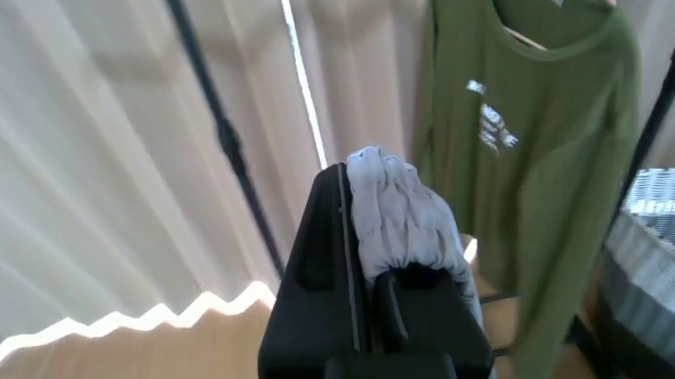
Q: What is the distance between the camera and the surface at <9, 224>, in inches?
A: 36.5 inches.
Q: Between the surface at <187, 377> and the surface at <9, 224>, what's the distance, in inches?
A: 26.9 inches.
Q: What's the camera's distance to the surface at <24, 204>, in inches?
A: 35.1 inches.
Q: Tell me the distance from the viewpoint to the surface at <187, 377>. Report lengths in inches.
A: 46.1 inches.
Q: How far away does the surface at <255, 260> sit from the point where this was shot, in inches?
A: 45.2 inches.
